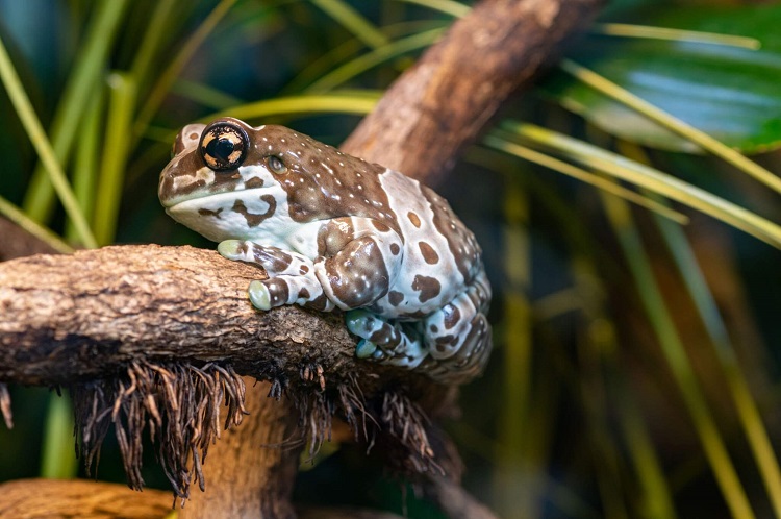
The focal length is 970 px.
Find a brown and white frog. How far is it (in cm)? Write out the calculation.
Position in the image: (337, 240)
Endpoints: (178, 143), (487, 334)
Size in the image = √((487 − 178)² + (334 − 143)²) = 363 px
Actual size ≈ 6.2 cm
Distance from the camera = focal length × actual size ÷ size in the image = 970 × 6.2 ÷ 363 = 16.6 cm
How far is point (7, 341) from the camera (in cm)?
13.4
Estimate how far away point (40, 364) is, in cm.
13.7
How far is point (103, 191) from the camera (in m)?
0.231
